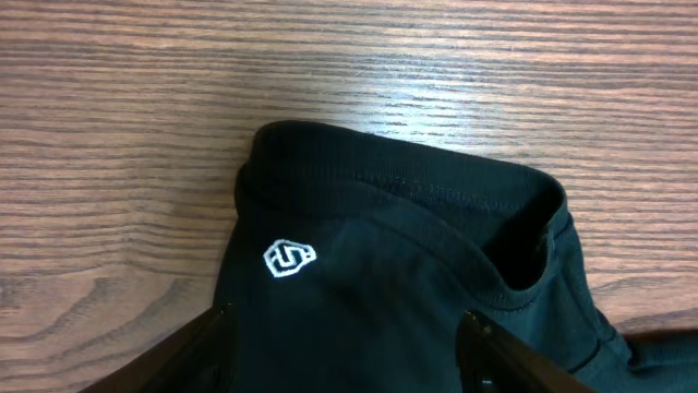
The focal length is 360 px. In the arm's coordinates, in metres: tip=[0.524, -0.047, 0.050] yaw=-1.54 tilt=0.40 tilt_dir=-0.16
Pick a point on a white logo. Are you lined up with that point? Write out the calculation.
White logo: pixel (289, 255)
Spot straight below the gripper: (338, 273)
Error right in the image: about -0.020 m
Error up in the image: about 0.008 m
Image right, in the arm's axes = (cos(yaw), sin(yaw)) = (cos(-1.54), sin(-1.54)) = (0.031, -1.000)
Image up, in the arm's axes = (-sin(yaw), cos(yaw)) = (1.000, 0.031)
Move = error right * image right + error up * image up = -0.020 * (0.031, -1.000) + 0.008 * (1.000, 0.031) = (0.007, 0.020) m
Target = tip + move = (0.524, -0.047) + (0.007, 0.020) = (0.531, -0.027) m
Distance to move = sqrt(0.007^2 + 0.020^2) = 0.021 m
Lined up (within 0.02 m)? 0.021 >= 0.02, so no
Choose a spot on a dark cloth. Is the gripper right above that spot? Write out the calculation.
Dark cloth: pixel (434, 227)
Spot straight below the gripper: (338, 273)
Error right in the image: about 0.039 m
Error up in the image: about 0.019 m
Image right, in the arm's axes = (cos(yaw), sin(yaw)) = (cos(-1.54), sin(-1.54)) = (0.031, -1.000)
Image up, in the arm's axes = (-sin(yaw), cos(yaw)) = (1.000, 0.031)
Move = error right * image right + error up * image up = 0.039 * (0.031, -1.000) + 0.019 * (1.000, 0.031) = (0.020, -0.038) m
Target = tip + move = (0.524, -0.047) + (0.020, -0.038) = (0.544, -0.085) m
Distance to move = sqrt(0.020^2 + (-0.038)^2) = 0.043 m
Lined up (within 0.02 m)? 0.043 >= 0.02, so no
